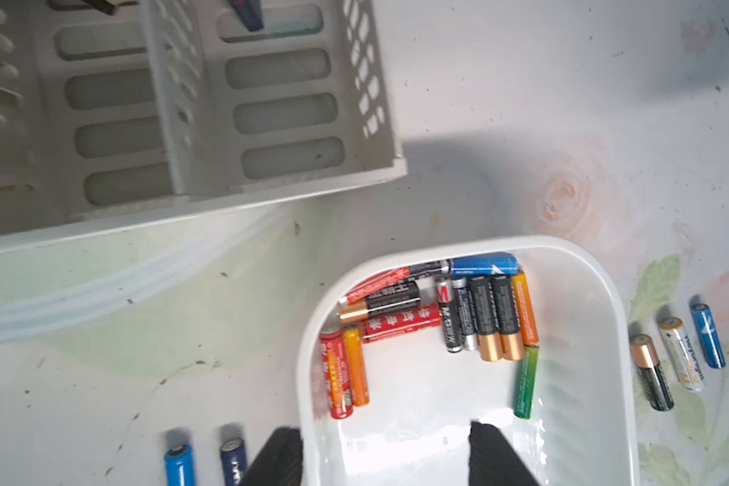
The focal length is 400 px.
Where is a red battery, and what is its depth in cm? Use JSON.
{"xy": [406, 321], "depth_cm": 23.4}
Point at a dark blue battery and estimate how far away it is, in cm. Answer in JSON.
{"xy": [235, 448], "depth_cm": 22.2}
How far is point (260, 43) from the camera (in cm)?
22.3
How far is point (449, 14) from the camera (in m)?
0.246
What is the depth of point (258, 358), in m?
0.232
